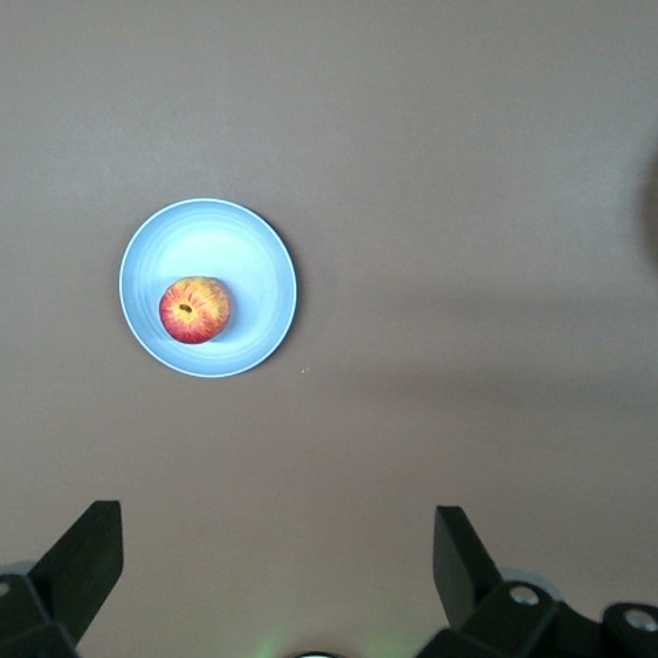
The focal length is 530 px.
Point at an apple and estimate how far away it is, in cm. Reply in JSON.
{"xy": [193, 305], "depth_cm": 55.5}
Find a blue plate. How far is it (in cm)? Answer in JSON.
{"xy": [215, 239], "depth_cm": 59.9}
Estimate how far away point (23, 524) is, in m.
0.692
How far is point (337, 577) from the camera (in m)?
0.681
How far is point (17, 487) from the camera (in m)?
0.682
